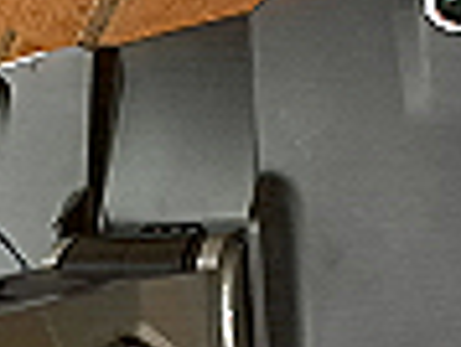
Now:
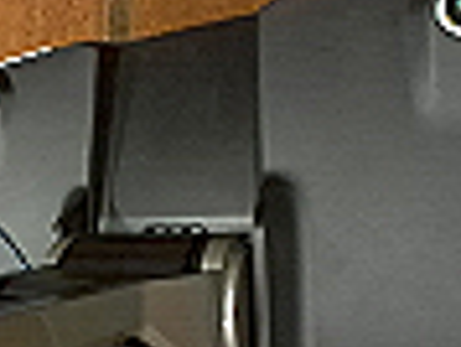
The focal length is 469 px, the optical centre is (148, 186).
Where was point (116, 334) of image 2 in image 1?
[114, 332]
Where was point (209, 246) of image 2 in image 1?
[204, 246]
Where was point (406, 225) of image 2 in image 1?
[400, 219]
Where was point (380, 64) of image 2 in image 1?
[371, 61]
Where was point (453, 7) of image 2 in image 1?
[442, 2]
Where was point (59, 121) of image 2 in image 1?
[56, 124]
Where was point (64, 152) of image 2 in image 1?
[62, 155]
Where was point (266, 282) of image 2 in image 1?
[263, 279]
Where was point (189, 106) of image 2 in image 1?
[184, 106]
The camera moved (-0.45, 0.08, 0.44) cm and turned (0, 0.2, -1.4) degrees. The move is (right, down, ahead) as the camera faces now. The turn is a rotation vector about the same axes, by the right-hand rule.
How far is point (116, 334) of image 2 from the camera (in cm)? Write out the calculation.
Same point in image 1: (114, 332)
Lens distortion: small
With the camera's turn undone = (114, 332) rotated by (0, -0.2, 1.4) degrees = (109, 331)
Parallax in x = 109 − 116 = -7 px, too small to triangulate
Estimated depth ≈ 24.6 cm
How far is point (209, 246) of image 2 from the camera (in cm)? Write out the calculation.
Same point in image 1: (204, 246)
Lens distortion: small
With the camera's turn undone = (204, 246) rotated by (0, -0.2, 1.4) degrees = (201, 247)
Parallax in x = 201 − 209 = -8 px, too small to triangulate
Estimated depth ≈ 35.2 cm
